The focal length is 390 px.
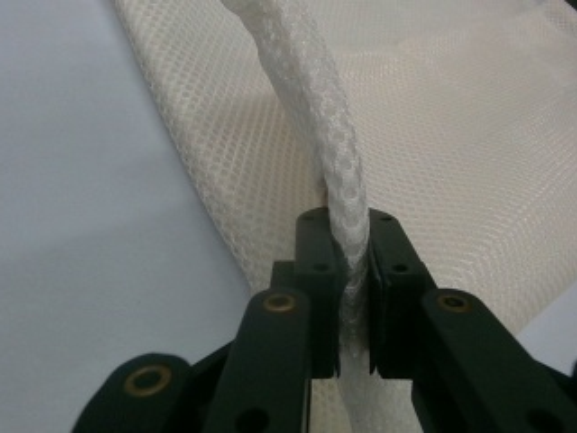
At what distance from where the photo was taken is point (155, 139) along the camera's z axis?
155mm

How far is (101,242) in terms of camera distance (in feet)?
0.436

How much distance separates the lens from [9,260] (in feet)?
0.395

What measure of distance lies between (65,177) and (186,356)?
7.3cm

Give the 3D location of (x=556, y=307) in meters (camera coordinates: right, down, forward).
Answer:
(0.148, 0.051, 0.209)

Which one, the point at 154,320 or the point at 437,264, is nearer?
the point at 154,320

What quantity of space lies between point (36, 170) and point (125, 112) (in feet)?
0.129

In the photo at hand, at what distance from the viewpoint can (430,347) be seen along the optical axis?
0.215 feet

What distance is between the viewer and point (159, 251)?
0.139 m

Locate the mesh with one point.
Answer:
(484, 136)

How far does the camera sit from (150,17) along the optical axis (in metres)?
0.171

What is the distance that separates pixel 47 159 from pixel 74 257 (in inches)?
1.45

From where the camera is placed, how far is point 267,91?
0.166 meters

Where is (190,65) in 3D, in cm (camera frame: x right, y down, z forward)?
(-4.0, -6.2, 16.3)

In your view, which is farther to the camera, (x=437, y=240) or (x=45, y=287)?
(x=437, y=240)

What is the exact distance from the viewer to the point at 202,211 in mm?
146

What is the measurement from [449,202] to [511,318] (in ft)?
0.206
